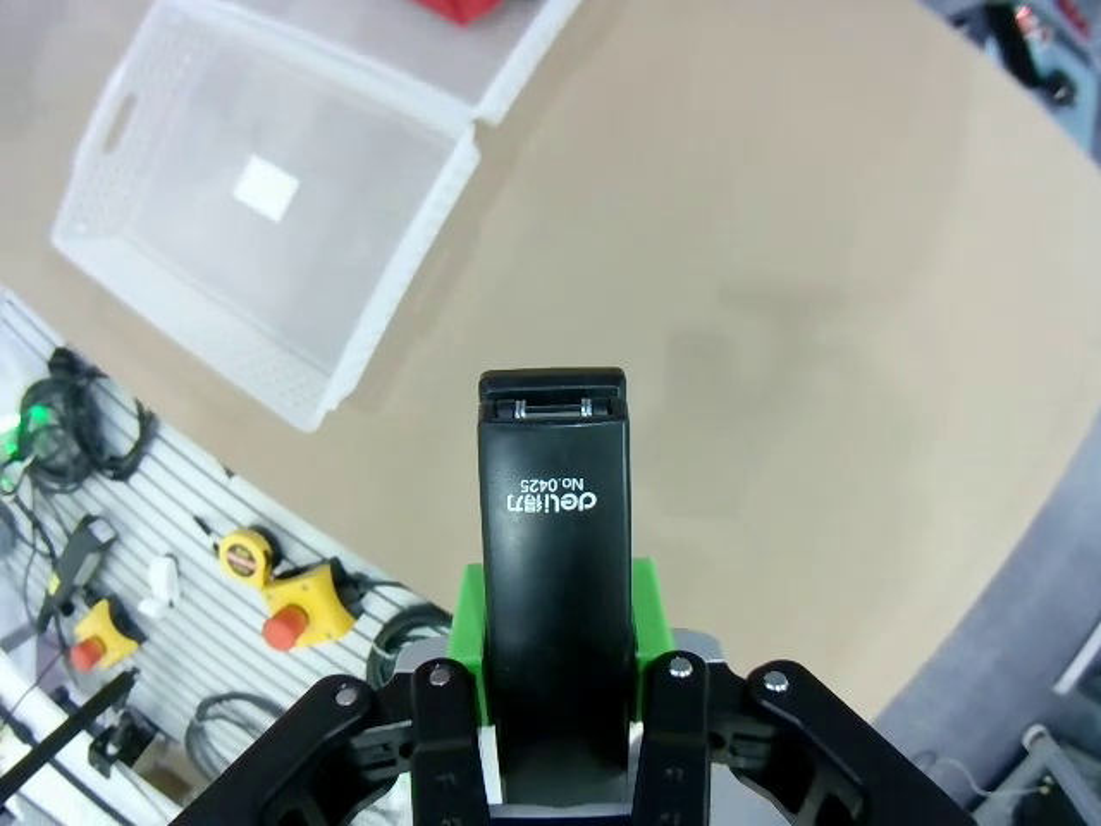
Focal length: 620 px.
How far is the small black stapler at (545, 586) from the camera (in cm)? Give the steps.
True size ≈ 2.6 cm
Edges: (485, 586), (632, 586)
Size in the image = 632 − 485 = 147 px
Depth = focal length × true size ÷ size in the image = 620 × 2.6 ÷ 147 = 11.0 cm
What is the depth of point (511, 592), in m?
0.109
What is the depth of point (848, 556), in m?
0.428
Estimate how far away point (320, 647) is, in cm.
66.1
